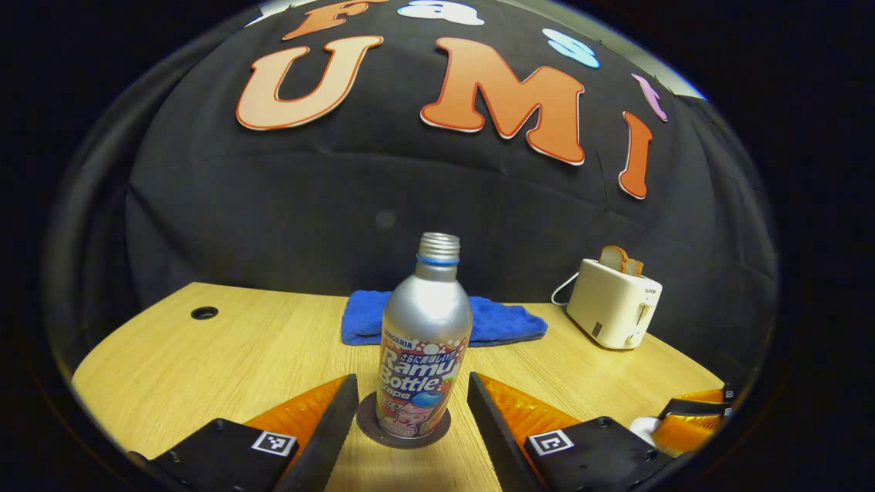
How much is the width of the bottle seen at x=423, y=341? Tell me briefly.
60 mm, roughly.
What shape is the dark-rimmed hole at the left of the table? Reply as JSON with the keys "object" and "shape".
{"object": "hole", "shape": "round"}
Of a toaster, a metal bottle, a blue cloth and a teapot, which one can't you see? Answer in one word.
Teapot
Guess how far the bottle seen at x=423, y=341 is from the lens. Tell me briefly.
Its depth is about 147 mm.
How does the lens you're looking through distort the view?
Strong fisheye curving, with black corners
